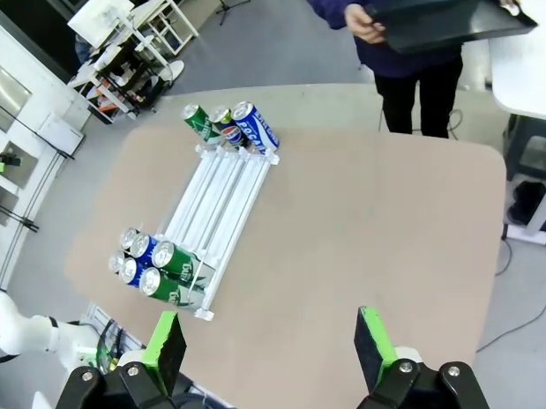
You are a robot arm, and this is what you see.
<question>please estimate depth for the point at (x=518, y=240)
I need it in m. Format: JSON</question>
<answer>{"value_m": 1.13}</answer>
<question>Need depth of the point at (x=530, y=180) from the camera. I need it in m. Format: JSON</question>
<answer>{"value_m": 1.21}</answer>
<question>Depth reading at the point at (x=153, y=12), in m? Format: JSON</question>
<answer>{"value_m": 2.71}</answer>
